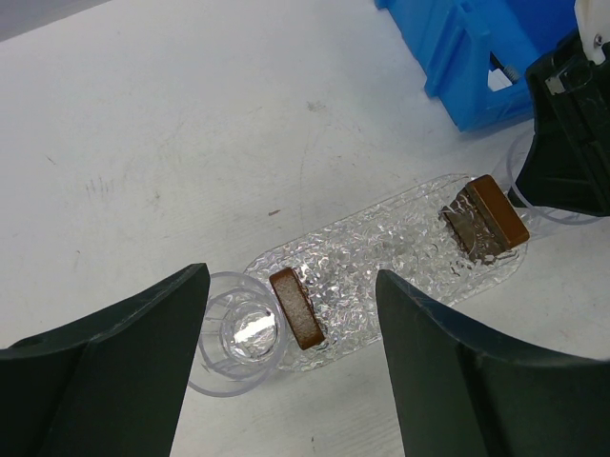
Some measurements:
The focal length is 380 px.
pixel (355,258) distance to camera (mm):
356
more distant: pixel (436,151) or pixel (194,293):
pixel (436,151)
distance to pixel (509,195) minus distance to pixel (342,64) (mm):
-143
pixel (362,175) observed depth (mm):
382
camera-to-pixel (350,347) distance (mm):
336
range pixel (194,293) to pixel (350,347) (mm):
231
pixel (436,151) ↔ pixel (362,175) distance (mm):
81
